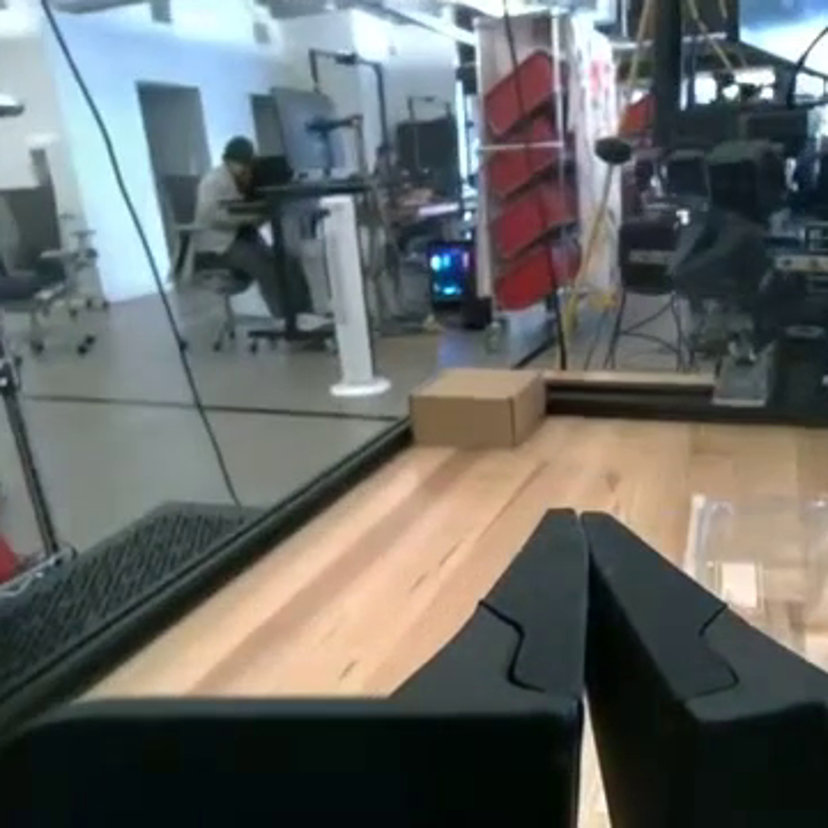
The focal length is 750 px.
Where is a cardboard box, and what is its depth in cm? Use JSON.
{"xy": [477, 410], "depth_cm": 70.5}
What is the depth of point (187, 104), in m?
4.93
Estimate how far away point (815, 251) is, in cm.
56.5
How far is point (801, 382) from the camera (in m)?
0.72
